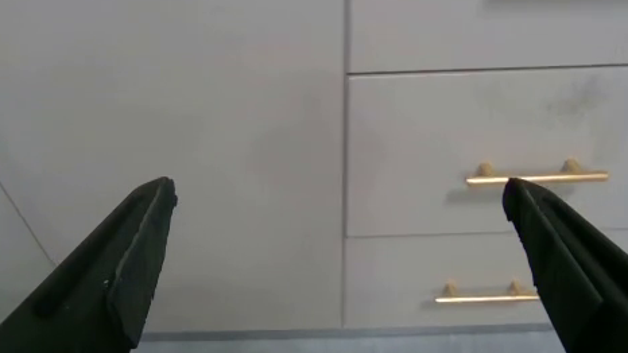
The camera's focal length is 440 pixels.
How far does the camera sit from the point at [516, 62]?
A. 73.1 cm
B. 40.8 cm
B. 40.8 cm
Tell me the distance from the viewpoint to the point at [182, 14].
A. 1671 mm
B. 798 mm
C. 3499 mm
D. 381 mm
D. 381 mm
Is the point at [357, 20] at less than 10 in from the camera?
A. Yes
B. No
B. No
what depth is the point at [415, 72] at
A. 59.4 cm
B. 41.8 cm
B. 41.8 cm
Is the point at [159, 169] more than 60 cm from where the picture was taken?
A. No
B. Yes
A. No
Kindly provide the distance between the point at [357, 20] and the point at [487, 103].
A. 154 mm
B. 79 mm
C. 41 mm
A. 154 mm
